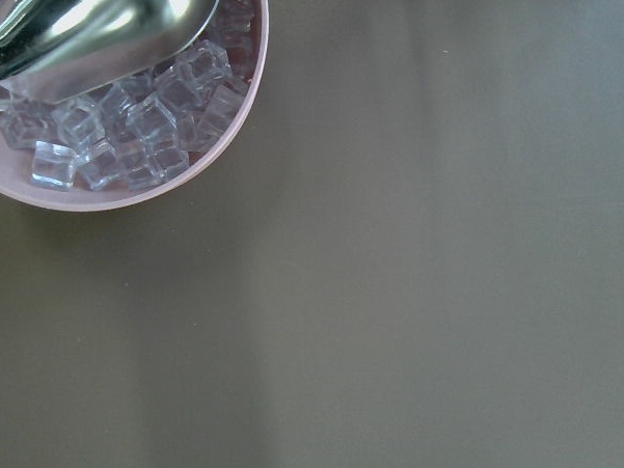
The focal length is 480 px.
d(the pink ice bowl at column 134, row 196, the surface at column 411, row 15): 0.238 m
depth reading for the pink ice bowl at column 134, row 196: 0.262 m
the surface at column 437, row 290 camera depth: 0.352 m
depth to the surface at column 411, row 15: 0.351 m
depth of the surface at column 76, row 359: 0.355 m
